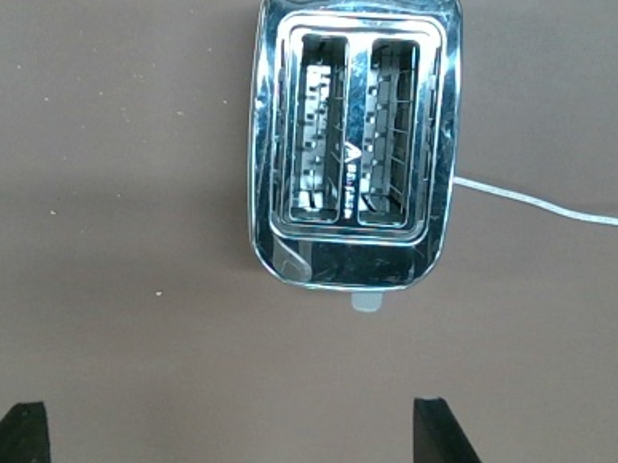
After going 8 inches forward, am I still short of the toaster? Write 1 for yes and 0 for no. Answer: 1
So is the toaster left of the fingers, or right of them? Answer: right
For the hand to aim right at the toaster, up or down according to its camera? Answer: up
